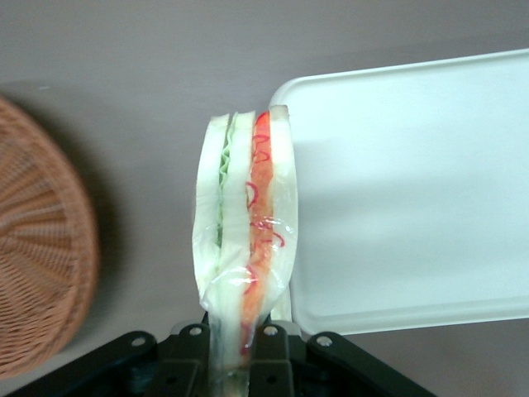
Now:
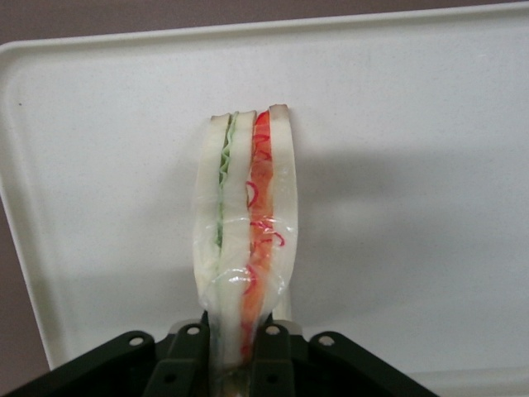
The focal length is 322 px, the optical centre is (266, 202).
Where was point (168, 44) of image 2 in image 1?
[383, 72]
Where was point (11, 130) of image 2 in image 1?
hidden
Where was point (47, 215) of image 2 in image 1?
hidden
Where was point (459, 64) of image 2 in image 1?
out of view
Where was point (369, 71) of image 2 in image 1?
[513, 82]
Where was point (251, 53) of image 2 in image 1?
[436, 75]
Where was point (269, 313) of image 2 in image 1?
on the gripper
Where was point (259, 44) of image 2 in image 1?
[441, 69]
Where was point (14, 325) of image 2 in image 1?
hidden
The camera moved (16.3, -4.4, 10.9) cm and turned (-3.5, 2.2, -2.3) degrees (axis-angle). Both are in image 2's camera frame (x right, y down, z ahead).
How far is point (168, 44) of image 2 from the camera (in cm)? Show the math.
Match in image 1: (383, 72)
Lens distortion: small
Without the rotation = (383, 72) rotated by (3.5, -2.2, 2.3) degrees = (378, 55)
Disparity in x = 378 - 168 = 210 px
Pixels from centre = 378 - 266 = 112 px
Depth = (focal length · move right - pixels from centre · move ahead) / disparity = (322 · 16.3 - 112 · 10.9) / 210 = (5248.6 - 1220.8) / 210 = 4027.8 / 210 = 19.2 cm
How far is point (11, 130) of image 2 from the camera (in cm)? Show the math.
Match in image 1: hidden, so can't triangulate
Depth by eye ≈ 20.0 cm
